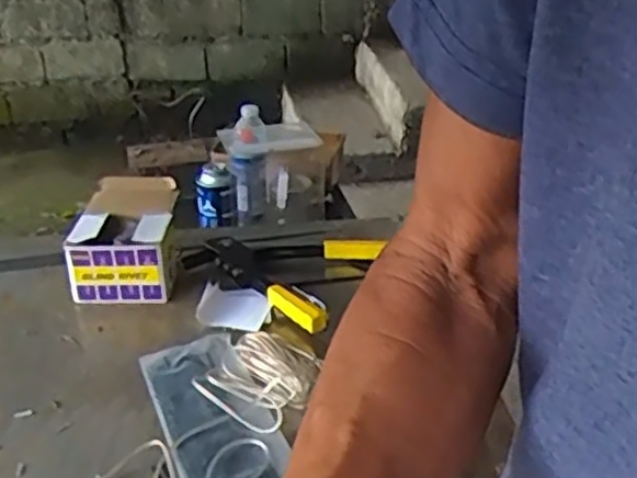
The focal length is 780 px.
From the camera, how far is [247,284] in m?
0.953

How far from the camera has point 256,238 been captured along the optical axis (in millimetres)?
1069

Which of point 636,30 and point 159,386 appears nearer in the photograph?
point 636,30

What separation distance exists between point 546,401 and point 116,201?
78.2cm

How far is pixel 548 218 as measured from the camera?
0.308 metres

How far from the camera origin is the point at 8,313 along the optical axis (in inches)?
36.50

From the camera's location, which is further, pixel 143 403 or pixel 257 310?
pixel 257 310

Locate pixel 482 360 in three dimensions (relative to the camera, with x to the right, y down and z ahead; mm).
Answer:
(77, 57, 365)

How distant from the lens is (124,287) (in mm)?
926

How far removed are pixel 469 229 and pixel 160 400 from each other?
19.06 inches

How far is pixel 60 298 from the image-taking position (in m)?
0.944

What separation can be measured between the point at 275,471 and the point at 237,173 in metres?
0.783

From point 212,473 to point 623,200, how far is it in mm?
519

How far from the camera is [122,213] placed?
0.982 meters

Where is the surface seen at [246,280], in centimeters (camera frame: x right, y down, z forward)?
(-9.0, 5.1, 96.2)

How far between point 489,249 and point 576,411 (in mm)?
101

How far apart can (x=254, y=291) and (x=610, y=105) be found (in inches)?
27.94

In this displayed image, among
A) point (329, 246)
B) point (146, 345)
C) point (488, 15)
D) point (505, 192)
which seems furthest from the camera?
point (329, 246)

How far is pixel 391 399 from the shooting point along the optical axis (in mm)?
332

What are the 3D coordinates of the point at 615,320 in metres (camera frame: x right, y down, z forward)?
(0.098, 0.027, 0.256)

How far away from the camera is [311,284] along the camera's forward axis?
96.5cm

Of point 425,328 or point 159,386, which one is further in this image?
point 159,386

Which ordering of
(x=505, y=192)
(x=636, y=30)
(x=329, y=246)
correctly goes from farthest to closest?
1. (x=329, y=246)
2. (x=505, y=192)
3. (x=636, y=30)
